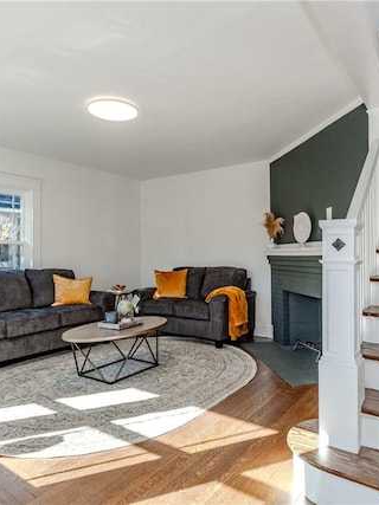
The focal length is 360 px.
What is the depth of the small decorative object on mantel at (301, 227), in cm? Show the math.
Edge pixels: (303, 211), (301, 244)
True span ~ 36.8 cm
Span in pixels = sqrt((303 - 301)**2 + (244 - 211)**2) = 33 px
Depth = focal length * true span / span in pixels = 360 * 36.8 / 33 = 401.5 cm
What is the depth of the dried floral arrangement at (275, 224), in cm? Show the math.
Edge pixels: (271, 211), (271, 240)
True span ~ 36.6 cm
Span in pixels = 240 - 211 = 29 px
Depth = focal length * true span / span in pixels = 360 * 36.6 / 29 = 454.3 cm
